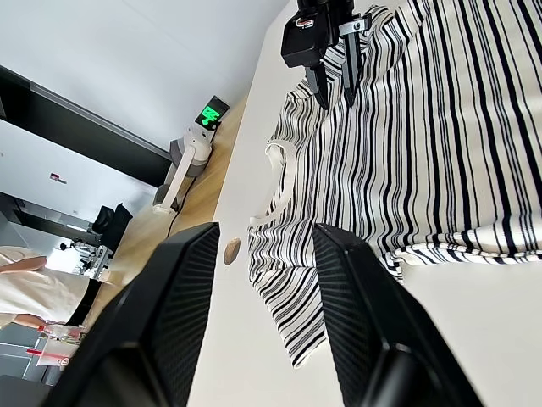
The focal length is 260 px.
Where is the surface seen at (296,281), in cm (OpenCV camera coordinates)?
(2.5, 6.5, 26.0)

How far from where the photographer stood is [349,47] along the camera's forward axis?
287 millimetres

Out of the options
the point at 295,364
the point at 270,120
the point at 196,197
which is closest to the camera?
the point at 295,364

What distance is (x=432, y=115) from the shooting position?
22.6 cm

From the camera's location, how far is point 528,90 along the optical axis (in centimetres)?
17.0

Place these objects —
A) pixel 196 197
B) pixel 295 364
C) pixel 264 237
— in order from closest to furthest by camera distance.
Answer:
pixel 295 364 → pixel 264 237 → pixel 196 197

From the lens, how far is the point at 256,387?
24.3 cm

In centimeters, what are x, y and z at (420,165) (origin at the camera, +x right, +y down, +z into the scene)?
(12.2, -4.3, 21.2)

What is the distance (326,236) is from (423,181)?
0.531 feet

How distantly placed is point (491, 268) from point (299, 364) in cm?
15.6

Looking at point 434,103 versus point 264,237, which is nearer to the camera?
point 434,103

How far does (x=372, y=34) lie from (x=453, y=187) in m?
0.266

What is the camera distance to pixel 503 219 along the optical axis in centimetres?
15.0

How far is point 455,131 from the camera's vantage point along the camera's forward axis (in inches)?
7.95

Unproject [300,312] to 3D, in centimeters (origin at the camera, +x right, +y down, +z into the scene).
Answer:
(2.6, 8.8, 23.9)

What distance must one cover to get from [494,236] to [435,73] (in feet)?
0.580

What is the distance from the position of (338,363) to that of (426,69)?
11.42 inches

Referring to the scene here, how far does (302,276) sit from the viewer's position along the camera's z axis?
25.7 centimetres

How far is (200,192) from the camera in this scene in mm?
697

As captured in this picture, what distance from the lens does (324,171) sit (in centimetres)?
30.6

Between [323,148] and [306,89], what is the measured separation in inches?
6.31

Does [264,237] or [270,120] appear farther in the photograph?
[270,120]
